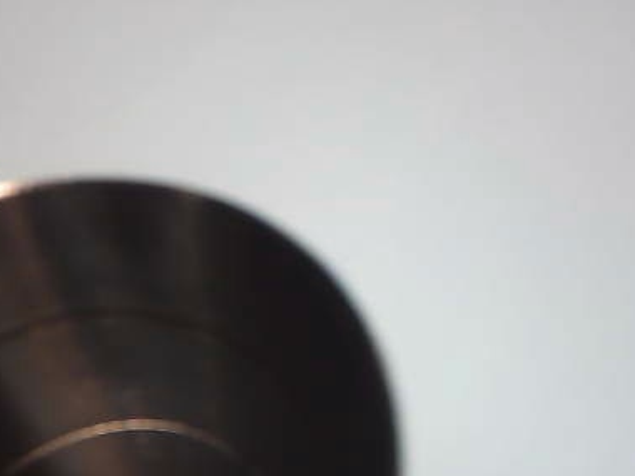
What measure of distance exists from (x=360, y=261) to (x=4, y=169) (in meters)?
0.126

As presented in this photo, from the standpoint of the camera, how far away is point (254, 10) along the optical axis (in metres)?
0.310

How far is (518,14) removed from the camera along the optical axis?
0.293 meters

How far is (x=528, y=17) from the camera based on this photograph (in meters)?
0.291

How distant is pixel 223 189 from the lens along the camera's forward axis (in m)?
0.237

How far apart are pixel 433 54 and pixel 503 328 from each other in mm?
123

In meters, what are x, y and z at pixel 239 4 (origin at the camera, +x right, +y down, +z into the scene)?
(-0.032, -0.096, 0.314)

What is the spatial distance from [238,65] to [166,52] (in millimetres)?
31

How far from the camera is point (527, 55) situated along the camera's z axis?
273 mm

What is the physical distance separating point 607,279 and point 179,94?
15.8 centimetres

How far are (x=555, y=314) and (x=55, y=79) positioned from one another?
20.0 centimetres

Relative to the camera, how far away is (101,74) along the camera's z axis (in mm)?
286

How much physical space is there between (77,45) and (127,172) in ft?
0.278

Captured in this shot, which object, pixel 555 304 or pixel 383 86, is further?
pixel 383 86

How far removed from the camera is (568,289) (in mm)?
200

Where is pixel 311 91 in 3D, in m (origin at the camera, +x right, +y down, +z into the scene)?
(-0.002, -0.052, 0.269)

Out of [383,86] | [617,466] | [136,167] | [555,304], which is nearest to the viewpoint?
[617,466]

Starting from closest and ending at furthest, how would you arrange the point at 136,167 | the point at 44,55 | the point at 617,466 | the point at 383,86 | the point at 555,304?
the point at 617,466 → the point at 555,304 → the point at 136,167 → the point at 383,86 → the point at 44,55

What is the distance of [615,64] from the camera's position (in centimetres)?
26.6

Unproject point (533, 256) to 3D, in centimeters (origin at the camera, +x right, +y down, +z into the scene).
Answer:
(5.9, 0.5, 20.9)

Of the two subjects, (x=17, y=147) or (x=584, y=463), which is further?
(x=17, y=147)

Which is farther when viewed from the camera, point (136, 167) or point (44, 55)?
point (44, 55)

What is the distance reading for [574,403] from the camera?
17.7cm
